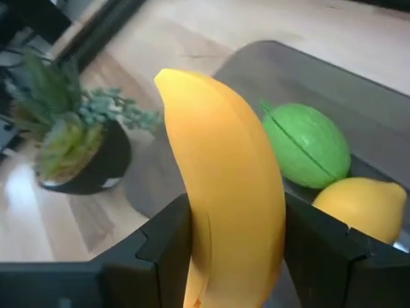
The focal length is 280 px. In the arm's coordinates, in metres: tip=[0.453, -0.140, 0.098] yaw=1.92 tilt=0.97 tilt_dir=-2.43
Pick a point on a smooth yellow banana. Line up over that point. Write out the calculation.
Smooth yellow banana: pixel (228, 205)
Spot straight below the gripper: (235, 203)
Error right in the image ≈ 0.007 m, ignoring height (the point only appears left of the landing spot because of the viewpoint)
Error up in the image ≈ -0.009 m
Image right, in the arm's axes = (cos(yaw), sin(yaw)) = (cos(1.92), sin(1.92)) = (-0.342, 0.940)
Image up, in the arm's axes = (-sin(yaw), cos(yaw)) = (-0.940, -0.342)
Move = error right × image right + error up × image up = 0.007 × (-0.342, 0.940) + (-0.009) × (-0.940, -0.342) = (0.006, 0.010) m
Goal = tip + move = (0.453, -0.140) + (0.006, 0.010) = (0.459, -0.130) m
Distance to move = √(0.006² + 0.010²) = 0.012 m
Lined up to begin with (within 0.02 m)? 0.012 < 0.02, so yes
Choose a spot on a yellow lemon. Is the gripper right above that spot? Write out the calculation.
Yellow lemon: pixel (360, 209)
Spot straight below the gripper: (235, 203)
Error right in the image ≈ 0.046 m
Error up in the image ≈ 0.011 m, ignoring height (the point only appears below the landing spot because of the viewpoint)
Image right, in the arm's axes = (cos(yaw), sin(yaw)) = (cos(1.92), sin(1.92)) = (-0.342, 0.940)
Image up, in the arm's axes = (-sin(yaw), cos(yaw)) = (-0.940, -0.342)
Move = error right × image right + error up × image up = 0.046 × (-0.342, 0.940) + 0.011 × (-0.940, -0.342) = (-0.026, 0.039) m
Goal = tip + move = (0.453, -0.140) + (-0.026, 0.039) = (0.427, -0.101) m
Distance to move = √((-0.026)² + 0.039²) = 0.047 m
Lined up (within 0.02 m)? 0.047 ≥ 0.02, so no
